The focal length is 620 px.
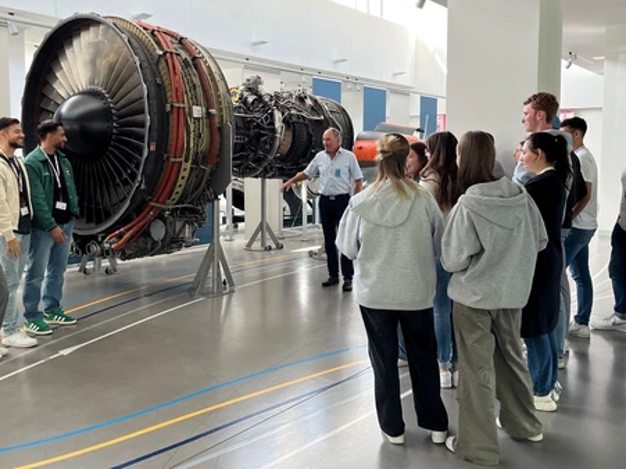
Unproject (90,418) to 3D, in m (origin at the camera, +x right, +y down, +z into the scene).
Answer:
(-1.15, 0.96, 3.20)

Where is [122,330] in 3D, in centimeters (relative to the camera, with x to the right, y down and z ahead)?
(-152, 77, 492)

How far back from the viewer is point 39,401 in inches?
135

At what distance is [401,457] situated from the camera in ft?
9.08

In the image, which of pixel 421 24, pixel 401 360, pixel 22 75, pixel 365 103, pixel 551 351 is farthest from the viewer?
pixel 421 24

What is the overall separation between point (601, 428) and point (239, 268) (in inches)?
209

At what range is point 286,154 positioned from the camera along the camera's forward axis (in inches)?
326

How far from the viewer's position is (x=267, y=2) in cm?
1133

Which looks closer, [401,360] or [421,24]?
[401,360]

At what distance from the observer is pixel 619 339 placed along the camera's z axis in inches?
183

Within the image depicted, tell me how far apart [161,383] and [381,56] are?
1244cm

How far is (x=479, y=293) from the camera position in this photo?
2.65 metres

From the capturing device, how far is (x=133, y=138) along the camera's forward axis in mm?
5129

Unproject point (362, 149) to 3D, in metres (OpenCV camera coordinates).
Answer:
(0.78, -1.33, 9.73)

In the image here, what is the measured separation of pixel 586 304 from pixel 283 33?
8.58 m

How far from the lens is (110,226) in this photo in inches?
209

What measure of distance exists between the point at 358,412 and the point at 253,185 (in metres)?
7.33

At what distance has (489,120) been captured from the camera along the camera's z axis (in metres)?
4.56

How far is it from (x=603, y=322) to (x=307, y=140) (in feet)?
15.2

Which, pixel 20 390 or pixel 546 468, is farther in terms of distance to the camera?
pixel 20 390

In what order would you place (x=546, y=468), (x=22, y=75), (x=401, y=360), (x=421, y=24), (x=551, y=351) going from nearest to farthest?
(x=546, y=468) < (x=551, y=351) < (x=401, y=360) < (x=22, y=75) < (x=421, y=24)

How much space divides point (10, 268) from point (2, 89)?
3521 millimetres

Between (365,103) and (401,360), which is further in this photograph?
(365,103)
